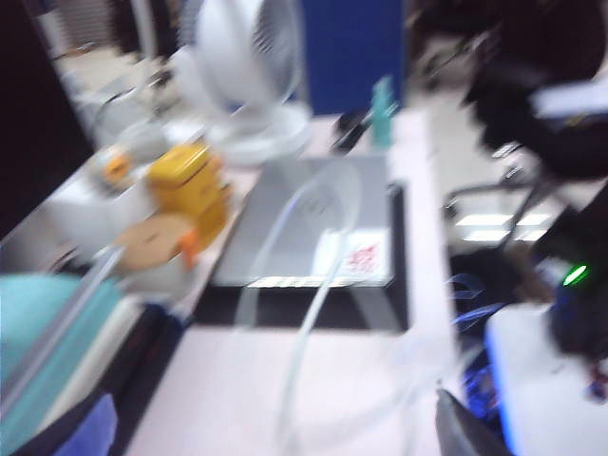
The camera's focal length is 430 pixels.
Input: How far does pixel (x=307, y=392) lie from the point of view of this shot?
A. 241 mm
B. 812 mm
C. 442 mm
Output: C
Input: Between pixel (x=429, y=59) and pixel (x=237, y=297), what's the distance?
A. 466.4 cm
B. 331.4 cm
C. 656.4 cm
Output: B
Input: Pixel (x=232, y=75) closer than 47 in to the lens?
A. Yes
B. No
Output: A
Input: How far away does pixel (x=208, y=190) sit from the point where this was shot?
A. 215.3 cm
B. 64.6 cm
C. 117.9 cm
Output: B
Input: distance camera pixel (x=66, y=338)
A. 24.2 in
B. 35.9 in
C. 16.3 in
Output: C
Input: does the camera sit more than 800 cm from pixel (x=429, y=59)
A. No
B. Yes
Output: A
